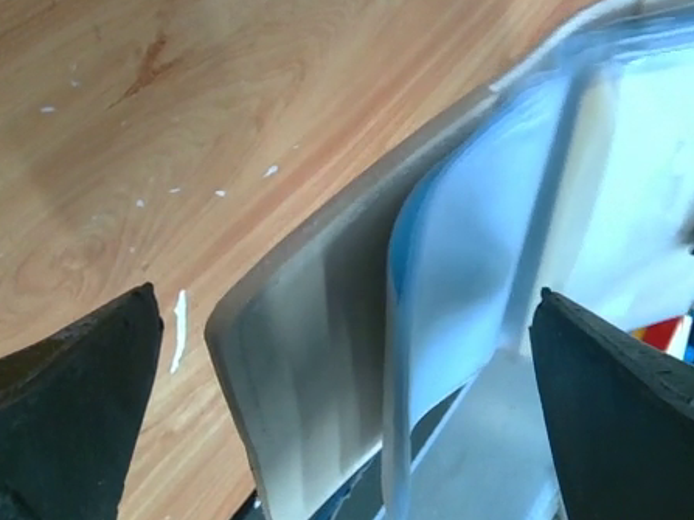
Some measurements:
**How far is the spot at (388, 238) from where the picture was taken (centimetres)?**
11.4 cm

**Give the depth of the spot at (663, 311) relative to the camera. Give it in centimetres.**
18.3 cm

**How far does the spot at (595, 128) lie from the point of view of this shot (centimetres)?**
12.3 cm

